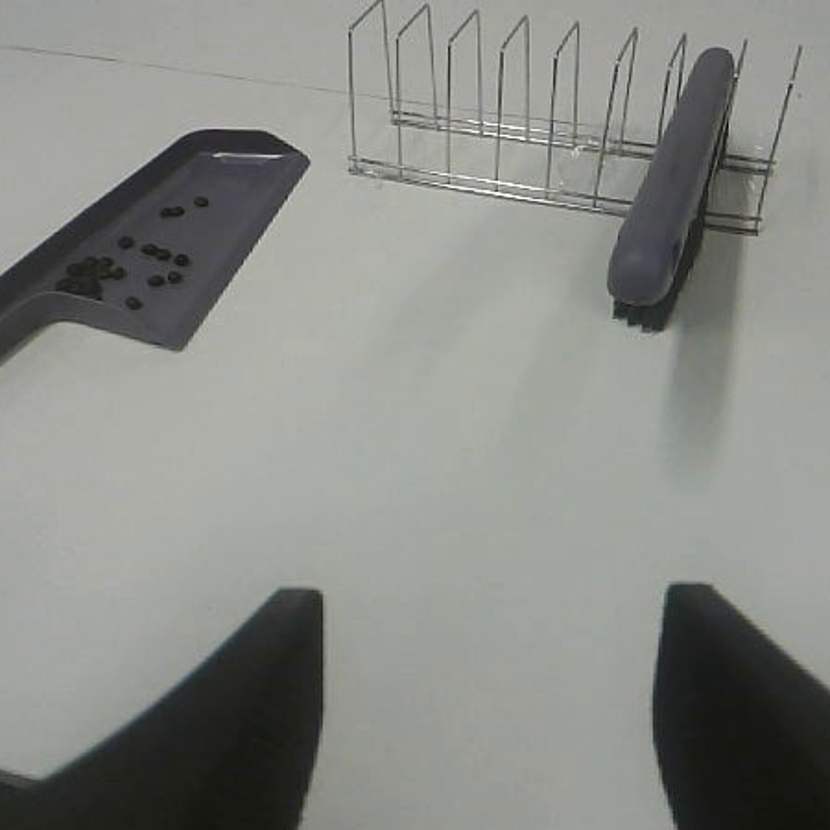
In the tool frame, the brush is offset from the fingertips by ten centimetres to the right, two centimetres up and thirty-six centimetres forward.
